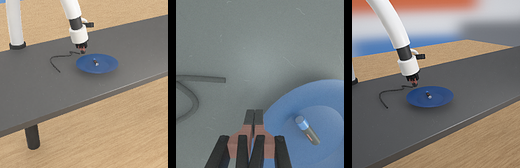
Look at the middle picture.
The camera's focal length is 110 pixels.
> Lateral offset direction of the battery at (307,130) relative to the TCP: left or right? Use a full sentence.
Relative to the end effector, the battery at (307,130) falls on the right.
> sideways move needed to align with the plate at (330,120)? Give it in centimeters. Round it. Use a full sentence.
The off-center distance of the plate at (330,120) from the gripper centerline is 11 centimeters right.
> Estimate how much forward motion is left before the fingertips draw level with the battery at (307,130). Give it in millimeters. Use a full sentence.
Along the tool axis, the battery at (307,130) sits beyond the tool tip by 15 millimeters.
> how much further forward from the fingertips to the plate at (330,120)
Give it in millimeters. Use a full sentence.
The approach depth from the fingertips to the plate at (330,120) is about 36 millimeters.
